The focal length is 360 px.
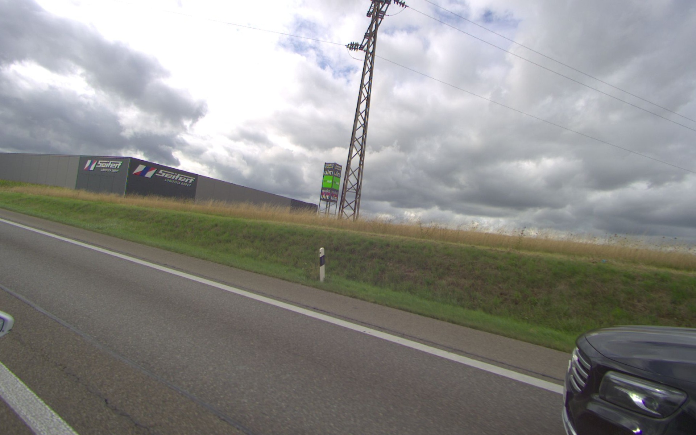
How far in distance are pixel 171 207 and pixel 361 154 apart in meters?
13.2

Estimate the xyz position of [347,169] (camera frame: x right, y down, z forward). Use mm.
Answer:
(-160, -3330, 21393)

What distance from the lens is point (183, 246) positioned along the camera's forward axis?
13798 mm

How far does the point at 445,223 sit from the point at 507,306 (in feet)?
23.0

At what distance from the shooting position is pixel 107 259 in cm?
857

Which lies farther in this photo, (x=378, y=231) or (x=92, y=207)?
(x=92, y=207)

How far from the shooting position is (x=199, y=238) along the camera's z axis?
602 inches

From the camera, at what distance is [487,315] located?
7.96m

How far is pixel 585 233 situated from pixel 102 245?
52.2 ft

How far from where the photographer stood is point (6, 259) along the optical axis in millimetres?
7097

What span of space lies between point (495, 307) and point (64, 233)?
14.5 metres

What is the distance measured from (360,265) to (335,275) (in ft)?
3.31

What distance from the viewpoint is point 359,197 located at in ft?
67.7

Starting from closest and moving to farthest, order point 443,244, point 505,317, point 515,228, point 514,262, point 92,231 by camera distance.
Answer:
point 505,317
point 514,262
point 443,244
point 515,228
point 92,231

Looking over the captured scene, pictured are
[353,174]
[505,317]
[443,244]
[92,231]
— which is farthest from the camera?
[353,174]

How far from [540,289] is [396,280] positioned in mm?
3742

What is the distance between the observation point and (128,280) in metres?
6.63

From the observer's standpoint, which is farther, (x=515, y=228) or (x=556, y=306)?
(x=515, y=228)

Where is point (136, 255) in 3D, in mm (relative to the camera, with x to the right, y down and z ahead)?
(-5879, 751, 9861)

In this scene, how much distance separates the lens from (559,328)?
26.0 feet

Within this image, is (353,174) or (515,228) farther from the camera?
(353,174)

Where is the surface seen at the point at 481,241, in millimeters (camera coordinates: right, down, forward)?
(4875, 514, 13163)

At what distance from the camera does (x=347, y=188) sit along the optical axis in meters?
20.6
